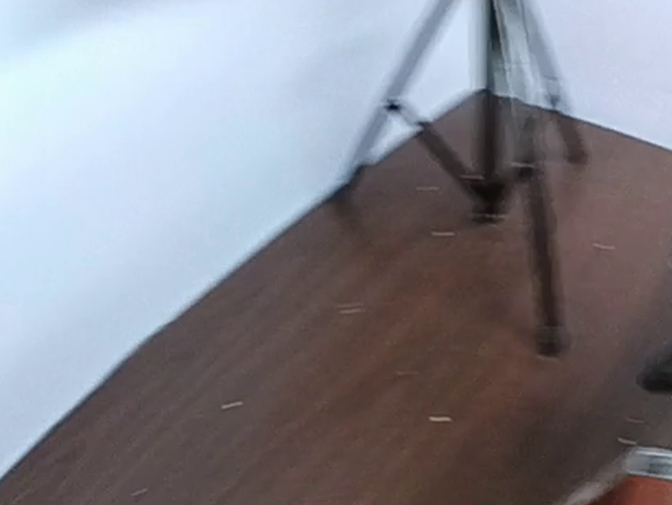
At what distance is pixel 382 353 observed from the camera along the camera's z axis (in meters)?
0.47

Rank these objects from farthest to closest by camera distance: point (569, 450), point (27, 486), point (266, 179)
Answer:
point (266, 179), point (27, 486), point (569, 450)

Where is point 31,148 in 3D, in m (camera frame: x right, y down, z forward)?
(-0.248, -0.088, 0.402)

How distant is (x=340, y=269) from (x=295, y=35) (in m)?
0.25

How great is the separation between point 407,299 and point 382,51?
0.33 metres

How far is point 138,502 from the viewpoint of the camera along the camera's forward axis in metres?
0.40

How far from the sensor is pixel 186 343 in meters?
0.52

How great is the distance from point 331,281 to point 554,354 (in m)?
0.23

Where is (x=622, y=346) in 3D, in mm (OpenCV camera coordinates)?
(250, 80, 432)

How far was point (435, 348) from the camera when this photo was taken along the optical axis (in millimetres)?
469

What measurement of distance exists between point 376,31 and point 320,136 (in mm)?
148

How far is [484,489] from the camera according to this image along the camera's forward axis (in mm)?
364

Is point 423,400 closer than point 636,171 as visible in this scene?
Yes

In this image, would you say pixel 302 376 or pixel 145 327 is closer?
pixel 302 376

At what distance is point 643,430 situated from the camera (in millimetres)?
369

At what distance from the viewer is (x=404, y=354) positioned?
0.47 m

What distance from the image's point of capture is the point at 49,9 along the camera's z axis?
1.212 ft

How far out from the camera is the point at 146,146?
481 mm

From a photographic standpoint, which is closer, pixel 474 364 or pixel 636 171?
pixel 474 364

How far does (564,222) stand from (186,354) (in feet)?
1.37

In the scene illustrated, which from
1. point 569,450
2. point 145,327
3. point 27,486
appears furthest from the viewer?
point 145,327

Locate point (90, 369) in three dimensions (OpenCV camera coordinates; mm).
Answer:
(-246, 110, 505)

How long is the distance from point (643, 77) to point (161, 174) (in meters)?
0.64
